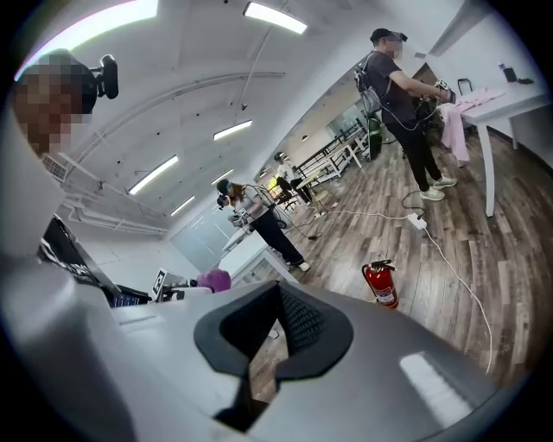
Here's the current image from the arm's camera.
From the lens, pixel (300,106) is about 301.8 cm away.
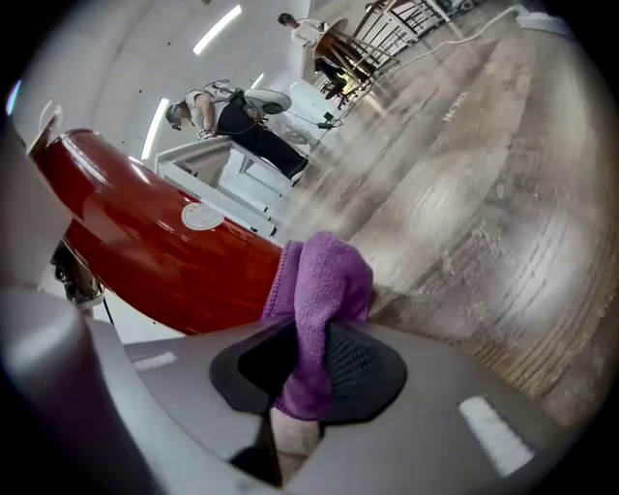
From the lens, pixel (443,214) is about 9.5 cm away.
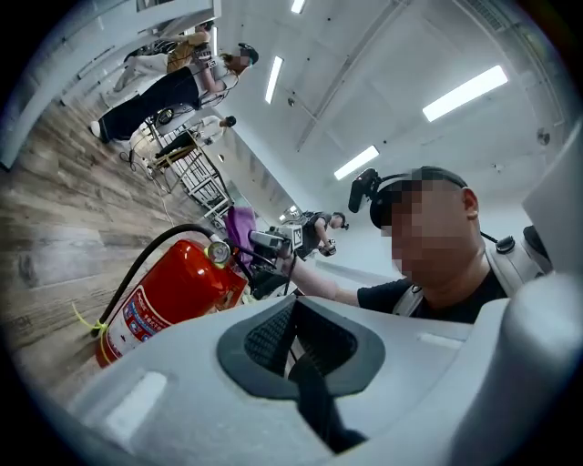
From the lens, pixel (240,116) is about 361.8 cm away.
